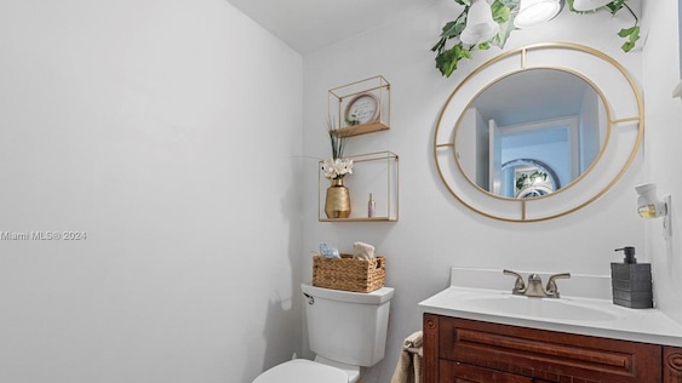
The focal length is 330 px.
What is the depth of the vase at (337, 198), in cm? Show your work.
Endpoints: (338, 177), (338, 219)
Actual span ≈ 23.4 cm
Span in pixels = 219 − 177 = 42 px
Depth = focal length × actual span / span in pixels = 330 × 23.4 / 42 = 183.9 cm
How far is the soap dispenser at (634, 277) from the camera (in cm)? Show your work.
Endpoints: (629, 246), (633, 308)
Actual span ≈ 21.6 cm
Span in pixels = √((633 − 629)² + (308 − 246)²) = 62 px
Depth = focal length × actual span / span in pixels = 330 × 21.6 / 62 = 115.0 cm
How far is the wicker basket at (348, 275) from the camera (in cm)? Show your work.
Endpoints: (312, 271), (386, 275)
Actual span ≈ 37.8 cm
Span in pixels = √((386 − 312)² + (275 − 271)²) = 74 px
Depth = focal length × actual span / span in pixels = 330 × 37.8 / 74 = 168.6 cm
